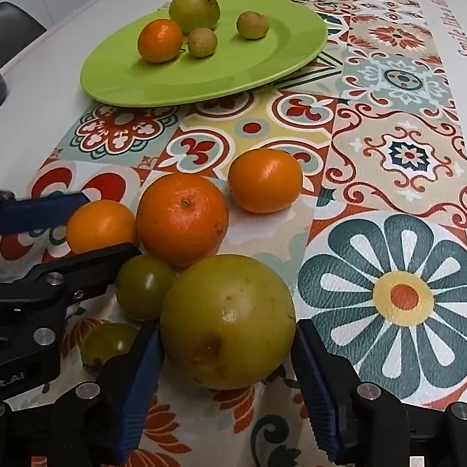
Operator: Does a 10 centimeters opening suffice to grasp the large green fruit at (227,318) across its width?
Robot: Yes.
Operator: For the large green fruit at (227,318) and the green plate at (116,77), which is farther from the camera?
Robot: Looks like the green plate.
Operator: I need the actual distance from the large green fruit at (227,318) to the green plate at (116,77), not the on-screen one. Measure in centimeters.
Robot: That's roughly 24.2 centimeters.
